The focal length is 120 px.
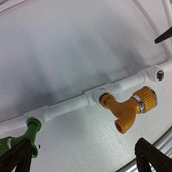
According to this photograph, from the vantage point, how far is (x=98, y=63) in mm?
309

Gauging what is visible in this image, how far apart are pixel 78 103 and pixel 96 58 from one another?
12.8cm

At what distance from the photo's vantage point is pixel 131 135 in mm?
279

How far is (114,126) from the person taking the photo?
28.2cm

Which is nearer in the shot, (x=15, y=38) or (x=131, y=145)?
(x=131, y=145)

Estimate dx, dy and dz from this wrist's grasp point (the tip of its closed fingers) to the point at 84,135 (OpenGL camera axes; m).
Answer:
(-0.003, -0.069, -0.179)

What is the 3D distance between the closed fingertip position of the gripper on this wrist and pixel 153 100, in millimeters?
124

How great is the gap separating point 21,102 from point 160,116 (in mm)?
375

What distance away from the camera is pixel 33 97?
11.19 inches

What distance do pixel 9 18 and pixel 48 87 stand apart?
29.9cm

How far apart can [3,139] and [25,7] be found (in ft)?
1.36

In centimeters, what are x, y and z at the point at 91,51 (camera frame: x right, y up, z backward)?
(1.5, 9.2, -31.4)

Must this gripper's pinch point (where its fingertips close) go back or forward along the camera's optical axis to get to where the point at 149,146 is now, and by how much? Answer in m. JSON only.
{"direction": "back", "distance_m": 0.019}

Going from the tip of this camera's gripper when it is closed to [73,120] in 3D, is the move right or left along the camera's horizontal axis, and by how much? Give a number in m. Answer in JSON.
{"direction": "left", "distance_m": 0.029}

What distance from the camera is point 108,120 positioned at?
11.17 inches

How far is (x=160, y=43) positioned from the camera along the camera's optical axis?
335 mm

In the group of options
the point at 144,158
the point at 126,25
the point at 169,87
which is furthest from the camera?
the point at 126,25

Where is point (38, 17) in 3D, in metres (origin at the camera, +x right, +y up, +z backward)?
(-0.153, 0.219, -0.328)

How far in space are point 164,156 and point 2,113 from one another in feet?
1.15

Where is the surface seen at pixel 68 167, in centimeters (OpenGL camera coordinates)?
(-4.3, -20.2, -25.6)

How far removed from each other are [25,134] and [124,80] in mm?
237

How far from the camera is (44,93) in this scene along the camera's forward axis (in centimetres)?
28.7

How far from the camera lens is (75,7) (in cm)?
34.1

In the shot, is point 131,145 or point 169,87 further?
point 169,87

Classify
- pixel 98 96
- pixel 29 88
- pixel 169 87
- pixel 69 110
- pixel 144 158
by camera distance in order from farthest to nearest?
pixel 169 87 → pixel 29 88 → pixel 69 110 → pixel 98 96 → pixel 144 158

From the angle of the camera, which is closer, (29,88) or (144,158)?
(144,158)

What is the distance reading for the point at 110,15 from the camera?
1.120 ft
